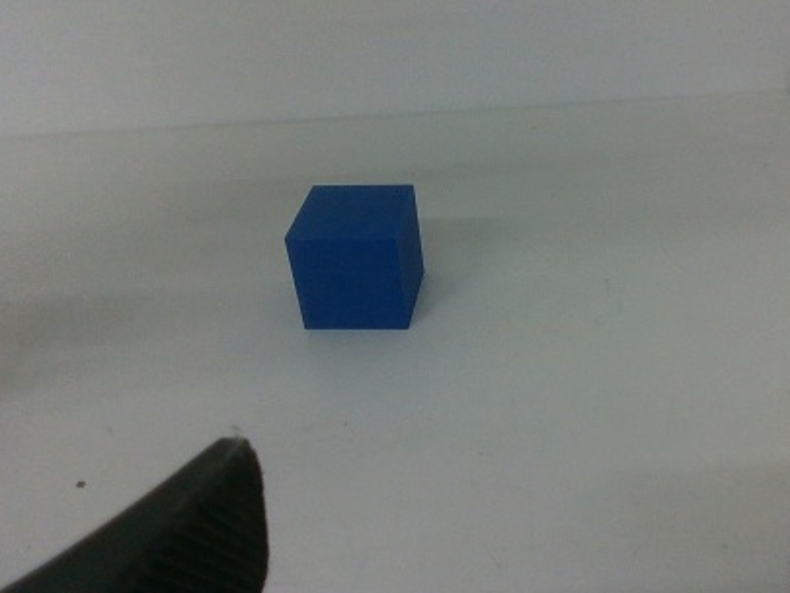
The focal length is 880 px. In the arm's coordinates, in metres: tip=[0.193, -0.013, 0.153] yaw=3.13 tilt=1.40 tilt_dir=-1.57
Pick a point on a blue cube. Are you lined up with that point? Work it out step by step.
Blue cube: at (352, 240)
Where the gripper would land if lowered vertically: below the image
Error right in the image ≈ -0.070 m
Error up in the image ≈ 0.251 m
Image right, in the arm's axes = (cos(yaw), sin(yaw)) = (cos(3.13), sin(3.13)) = (-1.000, 0.012)
Image up, in the arm's axes = (-sin(yaw), cos(yaw)) = (-0.012, -1.000)
Move = error right × image right + error up × image up = -0.070 × (-1.000, 0.012) + 0.251 × (-0.012, -1.000) = (0.067, -0.252) m
New position = tip + move = (0.193, -0.013) + (0.067, -0.252) = (0.260, -0.265) m
Distance to move = √(0.067² + (-0.252)²) = 0.261 m
Lined up (within 0.02 m)? 0.261 ≥ 0.02, so no
